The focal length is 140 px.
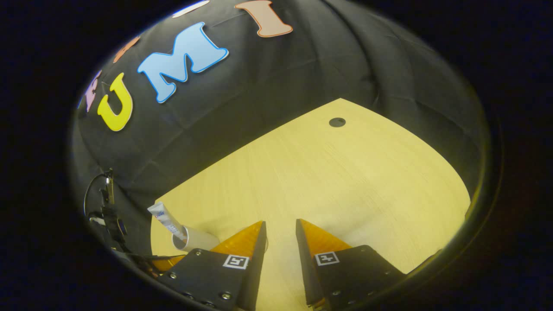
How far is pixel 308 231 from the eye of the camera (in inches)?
4.52

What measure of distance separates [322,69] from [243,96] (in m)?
0.365

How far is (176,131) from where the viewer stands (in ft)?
1.613

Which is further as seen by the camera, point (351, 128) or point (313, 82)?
point (313, 82)

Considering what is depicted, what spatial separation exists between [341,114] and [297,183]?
333 mm

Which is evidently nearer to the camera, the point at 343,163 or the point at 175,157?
the point at 343,163

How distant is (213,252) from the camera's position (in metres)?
0.074

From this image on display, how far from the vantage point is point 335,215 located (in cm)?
23.6

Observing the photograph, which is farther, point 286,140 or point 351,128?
point 286,140

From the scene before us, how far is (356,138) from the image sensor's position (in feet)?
1.083

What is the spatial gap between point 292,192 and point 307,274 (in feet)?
0.819

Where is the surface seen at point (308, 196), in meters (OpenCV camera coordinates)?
(0.076, 0.065, 0.291)

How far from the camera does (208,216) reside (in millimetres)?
382

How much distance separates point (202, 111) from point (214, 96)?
8.1cm

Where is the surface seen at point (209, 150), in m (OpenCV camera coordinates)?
(-0.286, -0.098, 0.595)

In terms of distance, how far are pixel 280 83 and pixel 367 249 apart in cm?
59.1

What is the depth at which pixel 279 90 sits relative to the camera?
482 millimetres

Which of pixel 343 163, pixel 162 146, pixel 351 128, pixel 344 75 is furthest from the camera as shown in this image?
pixel 162 146

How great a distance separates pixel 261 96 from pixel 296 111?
171mm

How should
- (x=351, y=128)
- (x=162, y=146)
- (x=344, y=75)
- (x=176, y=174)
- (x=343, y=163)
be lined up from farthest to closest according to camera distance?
(x=176, y=174) → (x=162, y=146) → (x=344, y=75) → (x=351, y=128) → (x=343, y=163)

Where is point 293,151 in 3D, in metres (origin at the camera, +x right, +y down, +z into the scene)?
(0.061, -0.059, 0.408)

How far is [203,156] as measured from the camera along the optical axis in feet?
2.009

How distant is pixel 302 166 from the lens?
0.353 metres
